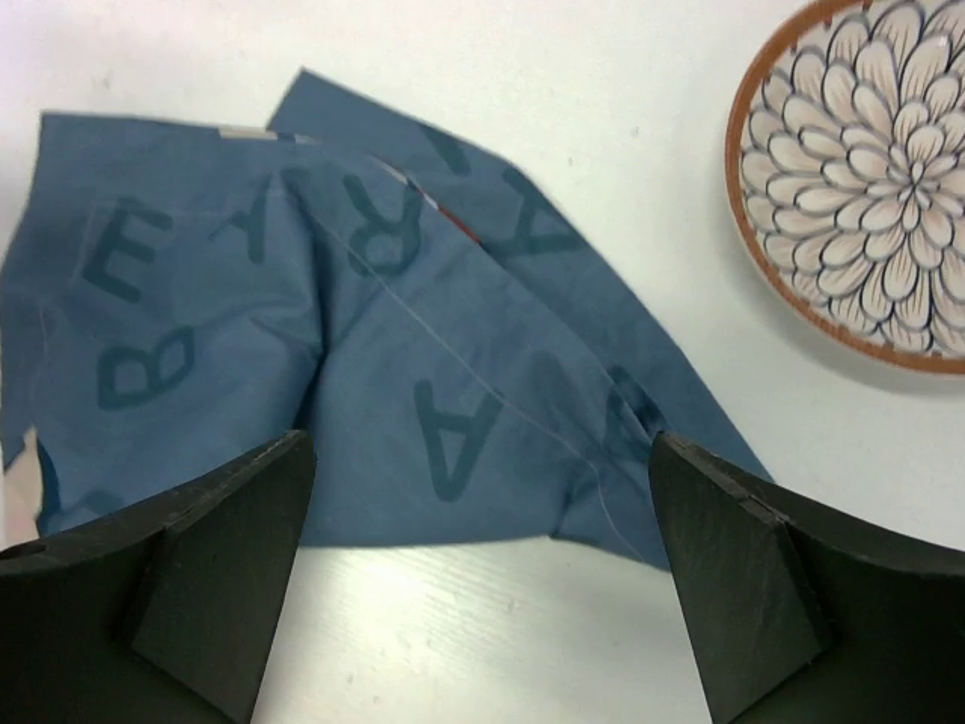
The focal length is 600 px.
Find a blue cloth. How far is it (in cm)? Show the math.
Location: (216, 290)
Opposite edges: (372, 545), (394, 113)
Apparent size = sqrt((394 - 372)^2 + (545 - 113)^2) = 433 px
True size ≈ 24.3 cm
Depth = focal length * true size / apparent size = 600 * 24.3 / 433 = 33.7 cm
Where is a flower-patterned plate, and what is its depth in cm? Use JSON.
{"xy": [846, 131], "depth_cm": 30.9}
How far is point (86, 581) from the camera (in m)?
0.066
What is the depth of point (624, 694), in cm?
29.0
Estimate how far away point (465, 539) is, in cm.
30.5
